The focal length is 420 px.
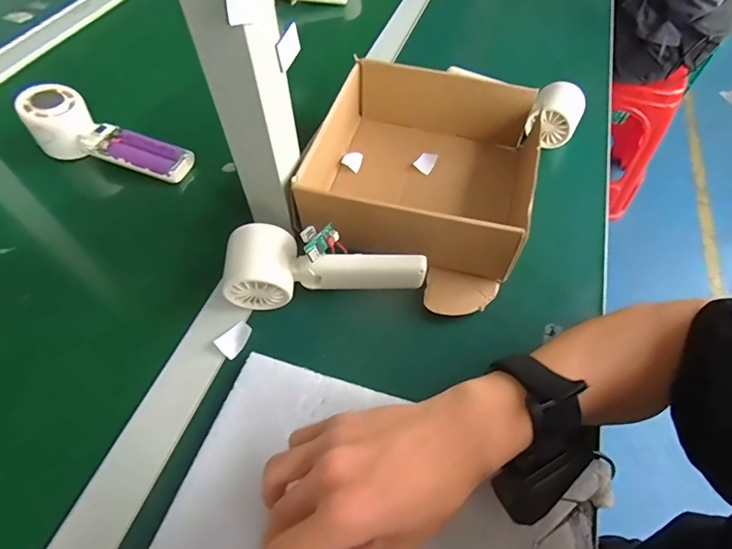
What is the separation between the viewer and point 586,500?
0.929 ft

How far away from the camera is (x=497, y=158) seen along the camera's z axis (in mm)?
469

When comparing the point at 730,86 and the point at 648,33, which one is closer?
the point at 648,33

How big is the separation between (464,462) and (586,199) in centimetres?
35.9

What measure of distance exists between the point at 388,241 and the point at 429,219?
0.176 ft

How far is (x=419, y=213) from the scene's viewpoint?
33.8cm

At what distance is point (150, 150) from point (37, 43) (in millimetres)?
298

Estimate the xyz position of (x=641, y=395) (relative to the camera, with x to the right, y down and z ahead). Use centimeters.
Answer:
(18.2, 8.0, 26.7)

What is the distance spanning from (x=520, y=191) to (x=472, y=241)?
0.126m

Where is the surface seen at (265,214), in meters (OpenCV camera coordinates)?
(-0.093, -0.056, 0.398)

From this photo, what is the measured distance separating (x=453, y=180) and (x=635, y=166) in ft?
3.569

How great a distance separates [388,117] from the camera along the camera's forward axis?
1.638 feet

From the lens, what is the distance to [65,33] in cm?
59.4

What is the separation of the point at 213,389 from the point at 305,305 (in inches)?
3.80

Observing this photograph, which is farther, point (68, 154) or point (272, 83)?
point (68, 154)

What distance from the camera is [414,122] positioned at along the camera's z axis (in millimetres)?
499

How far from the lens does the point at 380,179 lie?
458 millimetres

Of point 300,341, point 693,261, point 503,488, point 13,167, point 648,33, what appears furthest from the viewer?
point 693,261

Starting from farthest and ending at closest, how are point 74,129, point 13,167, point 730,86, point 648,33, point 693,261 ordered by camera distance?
point 730,86, point 693,261, point 648,33, point 13,167, point 74,129

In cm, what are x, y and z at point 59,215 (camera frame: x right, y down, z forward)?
(-47.4, -9.1, 68.4)

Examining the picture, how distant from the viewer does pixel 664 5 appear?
94.1 cm

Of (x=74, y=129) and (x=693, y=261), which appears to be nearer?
(x=74, y=129)

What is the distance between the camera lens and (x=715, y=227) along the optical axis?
1.359 metres
